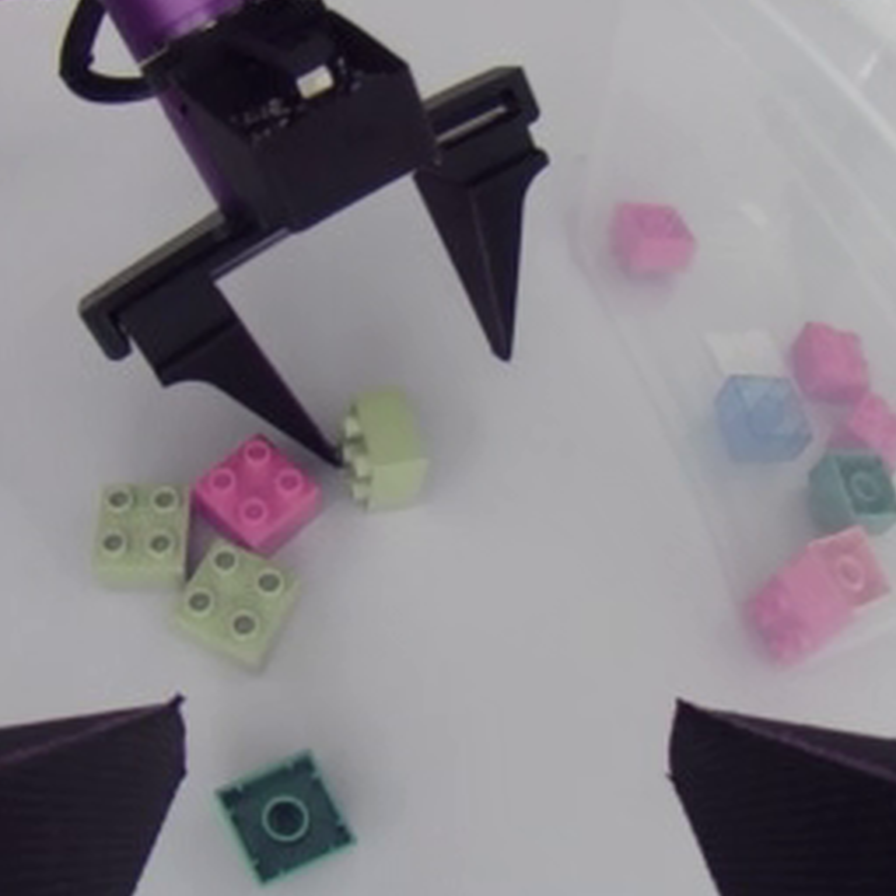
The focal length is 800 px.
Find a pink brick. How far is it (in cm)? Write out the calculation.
Location: (253, 495)
Endpoints: (223, 463), (295, 535)
Size in the image = sqrt((295 - 223)**2 + (535 - 463)**2) = 102 px
Actual size ~ 3.5 cm
Distance = focal length * actual size / size in the image = 800 * 3.5 / 102 = 27.5 cm
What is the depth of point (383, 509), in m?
0.288
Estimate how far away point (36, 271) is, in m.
0.320
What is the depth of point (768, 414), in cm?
24.9
